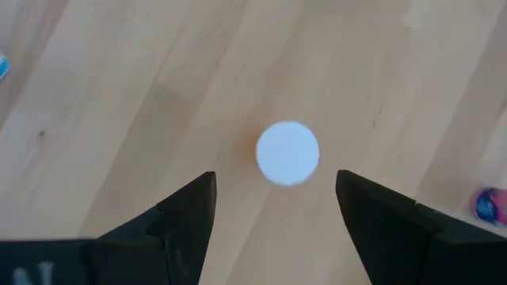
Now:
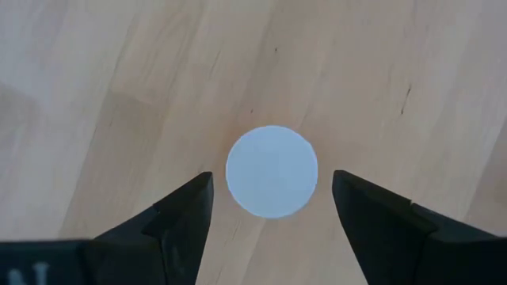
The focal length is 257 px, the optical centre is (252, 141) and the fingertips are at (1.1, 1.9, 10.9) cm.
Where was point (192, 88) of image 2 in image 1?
[222, 87]
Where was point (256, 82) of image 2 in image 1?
[271, 89]
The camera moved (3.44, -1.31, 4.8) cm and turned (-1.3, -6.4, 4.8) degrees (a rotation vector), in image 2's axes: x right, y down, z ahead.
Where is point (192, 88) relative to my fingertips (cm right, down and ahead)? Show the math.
In image 1: (222, 87)
Lens distortion: small
With the camera's turn undone = (222, 87) rotated by (1.3, 6.4, -4.8) degrees = (246, 83)
Shift in x = 246 - 192 = 54 px
Pixels from centre = 246 - 252 = -6 px
Depth = (focal length · move right - pixels from centre · move ahead) / shift = (257 · 3.44 - (-6) · 4.8) / 54 = (884.08 - (-28.8)) / 54 = 912.88 / 54 = 16.9 cm
Right of the camera = (x - centre x) · depth / focal length = (192 - 252) · 16.9 / 257 = -3.9 cm
Down from the camera = (y - centre y) · depth / focal length = (88 - 141) · 16.9 / 257 = -3.5 cm
From the fingertips = (right, down, depth) - fingertips = (-3.9, -3.5, 16.9) - (1.1, 1.9, 10.9) = (-5.0, -5.4, 6.0) cm
If I closed now, would that point be between the fingertips? no
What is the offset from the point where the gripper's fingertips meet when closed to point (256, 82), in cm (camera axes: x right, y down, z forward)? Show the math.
In image 1: (271, 89)
Lens distortion: small
With the camera's turn undone = (271, 89) rotated by (1.3, 6.4, -4.8) degrees = (296, 79)
Shift in x = 296 - 256 = 40 px
Pixels from centre = 296 - 252 = 44 px
Depth = (focal length · move right - pixels from centre · move ahead) / shift = (257 · 3.44 - 44 · 4.8) / 40 = (884.08 - 211.2) / 40 = 672.88 / 40 = 16.8 cm
Right of the camera = (x - centre x) · depth / focal length = (256 - 252) · 16.8 / 257 = 0.3 cm
Down from the camera = (y - centre y) · depth / focal length = (82 - 141) · 16.8 / 257 = -3.9 cm
From the fingertips = (right, down, depth) - fingertips = (0.3, -3.9, 16.8) - (1.1, 1.9, 10.9) = (-0.8, -5.8, 5.9) cm
If I closed now, would that point be between the fingertips? no
